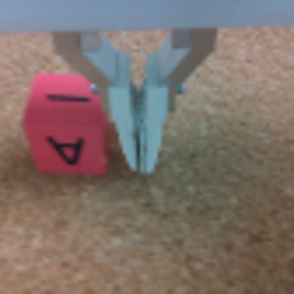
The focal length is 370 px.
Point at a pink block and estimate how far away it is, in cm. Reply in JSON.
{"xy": [64, 124], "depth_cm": 16.2}
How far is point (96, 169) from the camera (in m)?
0.185
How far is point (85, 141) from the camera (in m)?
0.169
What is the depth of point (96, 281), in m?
0.156
